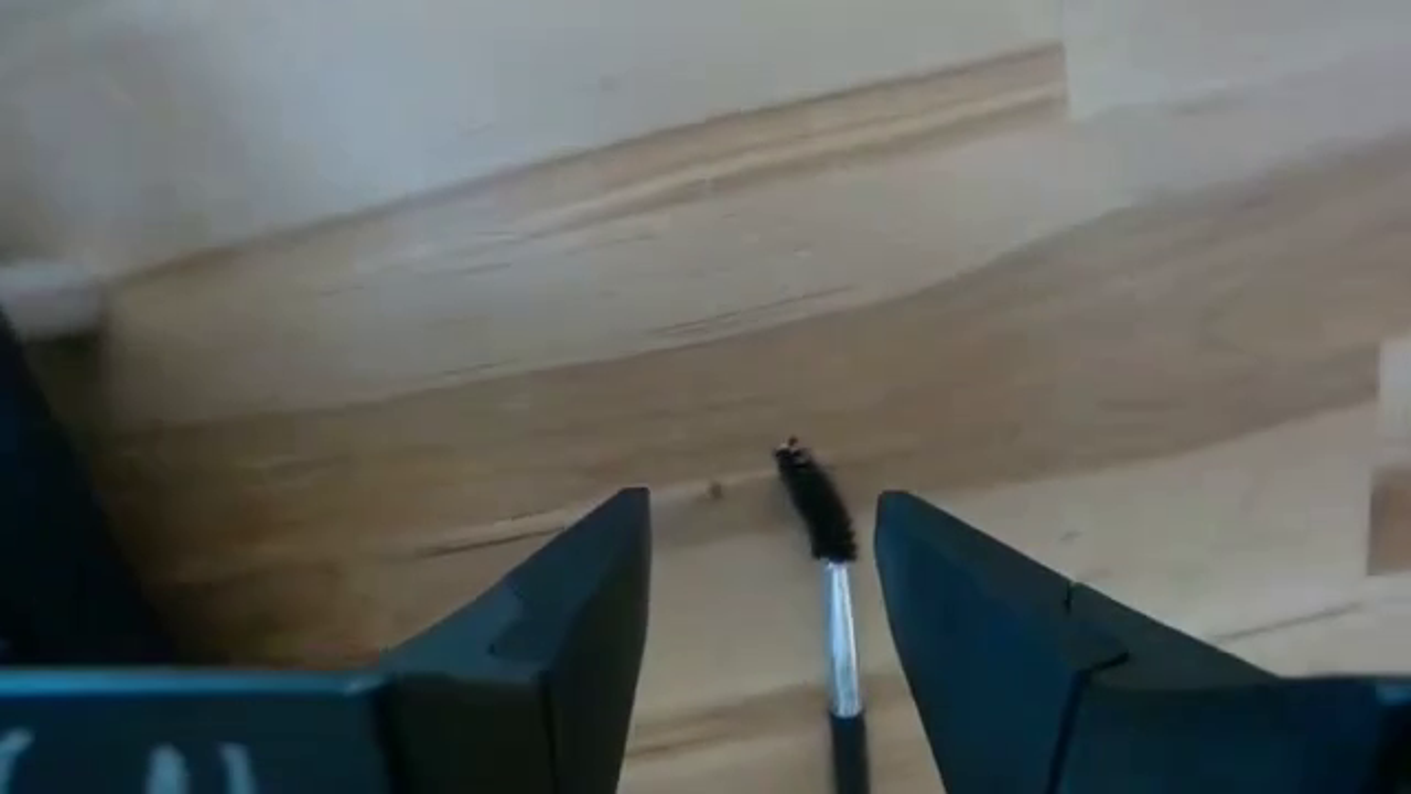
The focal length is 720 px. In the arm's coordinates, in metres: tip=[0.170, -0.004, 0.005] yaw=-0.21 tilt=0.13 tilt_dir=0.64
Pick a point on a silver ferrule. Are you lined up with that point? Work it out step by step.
Silver ferrule: pixel (845, 691)
Where the gripper would land: (758, 482)
Error right in the picture ≈ 0.018 m
Error up in the picture ≈ -0.046 m
Picture right, in the arm's axes = (cos(yaw), sin(yaw)) = (cos(-0.21), sin(-0.21)) = (0.978, -0.208)
Picture up, in the arm's axes = (-sin(yaw), cos(yaw)) = (0.208, 0.978)
Move = error right * picture right + error up * picture up = 0.018 * (0.978, -0.208) + (-0.046) * (0.208, 0.978) = (0.008, -0.049) m
Target = tip + move = (0.170, -0.004) + (0.008, -0.049) = (0.178, -0.053) m
Length of the move = sqrt(0.008^2 + (-0.049)^2) = 0.050 m
Lined up (within 0.02 m)? 0.050 >= 0.02, so no
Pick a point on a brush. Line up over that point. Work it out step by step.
Brush: pixel (810, 488)
Where the gripper would land: (758, 482)
Error right in the picture ≈ 0.009 m
Error up in the picture ≈ -0.001 m
Picture right, in the arm's axes = (cos(yaw), sin(yaw)) = (cos(-0.21), sin(-0.21)) = (0.978, -0.208)
Picture up, in the arm's axes = (-sin(yaw), cos(yaw)) = (0.208, 0.978)
Move = error right * picture right + error up * picture up = 0.009 * (0.978, -0.208) + (-0.001) * (0.208, 0.978) = (0.009, -0.003) m
Target = tip + move = (0.170, -0.004) + (0.009, -0.003) = (0.179, -0.007) m
Length of the move = sqrt(0.009^2 + (-0.003)^2) = 0.009 m
Lined up before the move (within 0.02 m)? 0.009 < 0.02, so yes
